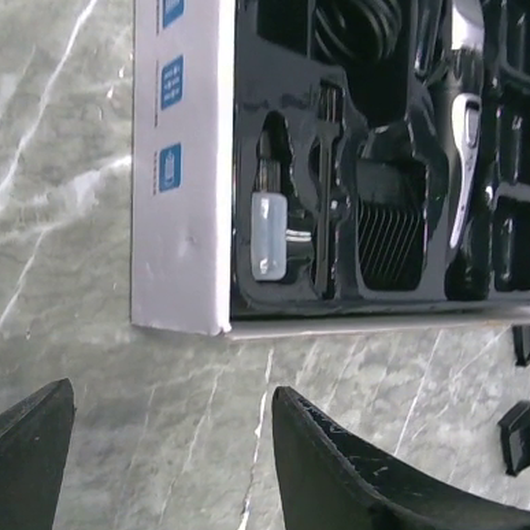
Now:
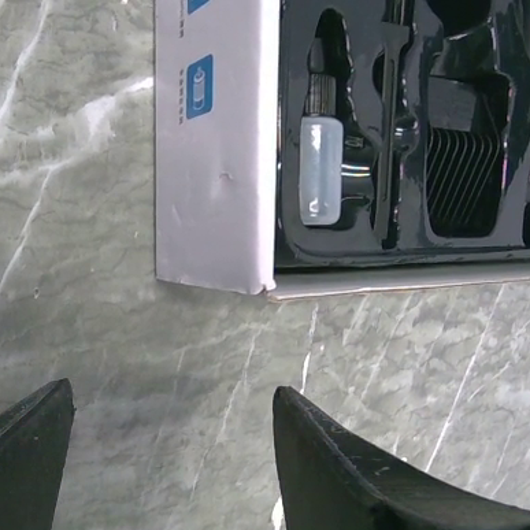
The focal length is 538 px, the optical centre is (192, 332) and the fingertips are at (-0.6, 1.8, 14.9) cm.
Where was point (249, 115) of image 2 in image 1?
[209, 192]
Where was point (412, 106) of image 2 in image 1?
[344, 184]
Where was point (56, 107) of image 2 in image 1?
[50, 179]
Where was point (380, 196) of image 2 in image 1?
[319, 257]
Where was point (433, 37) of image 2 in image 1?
[359, 131]
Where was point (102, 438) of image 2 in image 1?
[80, 465]
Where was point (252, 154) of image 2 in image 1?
[212, 222]
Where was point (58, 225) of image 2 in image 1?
[48, 277]
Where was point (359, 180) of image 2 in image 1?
[301, 243]
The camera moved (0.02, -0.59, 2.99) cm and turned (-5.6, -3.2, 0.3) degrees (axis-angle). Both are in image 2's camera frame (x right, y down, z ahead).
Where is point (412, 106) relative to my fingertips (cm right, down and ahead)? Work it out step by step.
In image 1: (344, 184)
Lens distortion: small
Corrected for the turn = (344, 184) rotated by (5.6, 3.2, -0.3) degrees = (382, 121)
Parallax in x = 382 - 412 = -30 px
Pixels from centre = 382 - 192 = 190 px
Depth = (focal length × move right - pixels from centre × move ahead) / parallax = (538 × 0.02 - 190 × 2.99) / (-30) = (10.76 - 568.1) / (-30) = -557.34 / (-30) = 18.6 cm
Right of the camera = (x - centre x) × depth / focal length = (412 - 192) × 18.6 / 538 = 7.6 cm
Down from the camera = (y - centre y) × depth / focal length = (106 - 332) × 18.6 / 538 = -7.8 cm
Offset = (right, down, depth) - fingertips = (7.6, -7.8, 18.6) - (-0.6, 1.8, 14.9) = (8.2, -9.6, 3.7) cm
Between the fingers? no
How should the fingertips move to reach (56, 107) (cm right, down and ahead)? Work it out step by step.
In image 1: (50, 179)
Lens distortion: small
Corrected for the turn = (50, 179) rotated by (5.6, 3.2, -0.3) degrees = (77, 124)
Parallax in x = 77 - 56 = 21 px
Pixels from centre = 77 - 192 = -115 px
Depth = (focal length × move right - pixels from centre × move ahead) / parallax = (538 × 0.02 - (-115) × 2.99) / 21 = (10.76 - (-343.85)) / 21 = 354.61 / 21 = 16.9 cm
Right of the camera = (x - centre x) × depth / focal length = (56 - 192) × 16.9 / 538 = -4.3 cm
Down from the camera = (y - centre y) × depth / focal length = (107 - 332) × 16.9 / 538 = -7.1 cm
Offset = (right, down, depth) - fingertips = (-4.3, -7.1, 16.9) - (-0.6, 1.8, 14.9) = (-3.7, -8.9, 2.0) cm
Between the fingers? no
